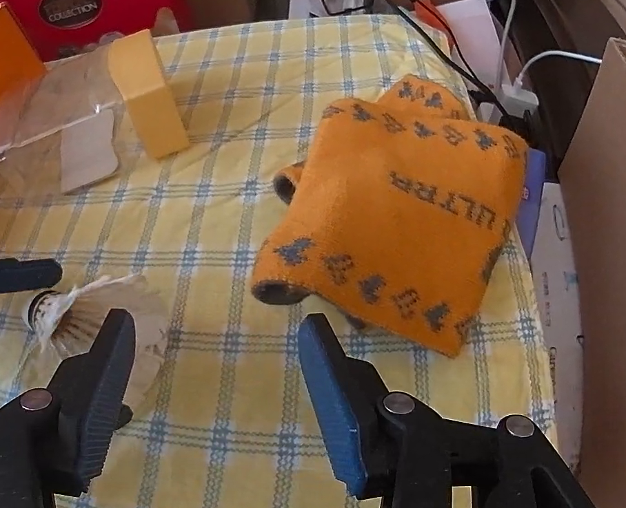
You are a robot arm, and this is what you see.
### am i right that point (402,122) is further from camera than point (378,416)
Yes

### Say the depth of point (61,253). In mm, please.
227

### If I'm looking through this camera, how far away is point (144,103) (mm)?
218

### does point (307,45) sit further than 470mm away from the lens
No

